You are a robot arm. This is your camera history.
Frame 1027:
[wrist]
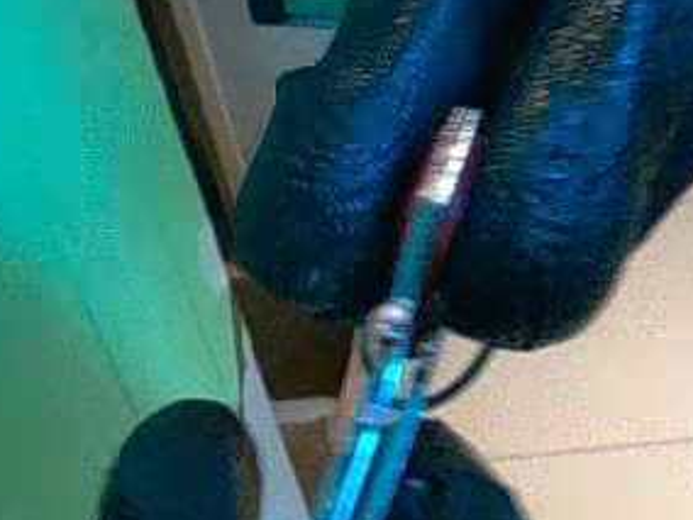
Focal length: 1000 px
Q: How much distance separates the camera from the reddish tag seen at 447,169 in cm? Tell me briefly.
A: Looks like 8.3 cm.
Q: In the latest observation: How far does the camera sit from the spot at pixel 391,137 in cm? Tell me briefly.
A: Estimated at 8.6 cm.
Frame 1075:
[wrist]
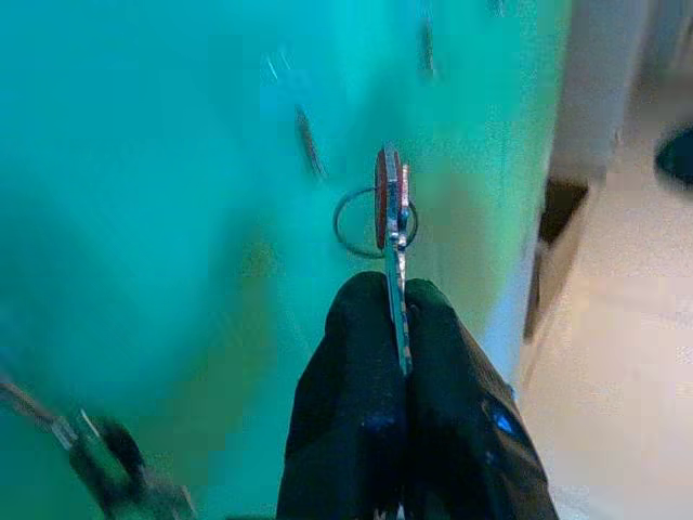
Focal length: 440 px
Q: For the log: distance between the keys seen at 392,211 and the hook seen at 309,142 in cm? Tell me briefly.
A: Looks like 5.2 cm.
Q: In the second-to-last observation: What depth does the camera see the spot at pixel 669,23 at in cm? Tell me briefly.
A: Maybe 9.1 cm.
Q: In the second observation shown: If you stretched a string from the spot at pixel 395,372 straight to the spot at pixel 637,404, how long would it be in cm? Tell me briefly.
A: 96.9 cm
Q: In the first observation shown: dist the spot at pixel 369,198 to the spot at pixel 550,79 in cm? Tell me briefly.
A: approx 1.7 cm
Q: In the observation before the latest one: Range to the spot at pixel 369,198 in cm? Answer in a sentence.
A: The spot at pixel 369,198 sits about 8.5 cm away.
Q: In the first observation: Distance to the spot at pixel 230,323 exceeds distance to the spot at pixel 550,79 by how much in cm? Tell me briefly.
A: 49.4 cm more distance.
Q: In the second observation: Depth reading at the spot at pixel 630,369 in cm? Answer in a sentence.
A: It's roughly 85.4 cm from the lens.
